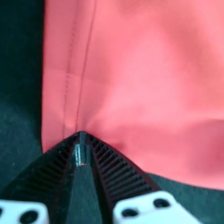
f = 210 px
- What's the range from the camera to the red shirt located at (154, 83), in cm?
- 12.7 cm
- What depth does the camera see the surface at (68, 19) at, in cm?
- 11.4 cm
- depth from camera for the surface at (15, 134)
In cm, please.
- 14.1 cm
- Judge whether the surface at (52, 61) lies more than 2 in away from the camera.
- Yes
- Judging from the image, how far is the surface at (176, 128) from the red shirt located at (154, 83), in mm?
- 34 mm
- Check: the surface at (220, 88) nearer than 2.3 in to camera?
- No
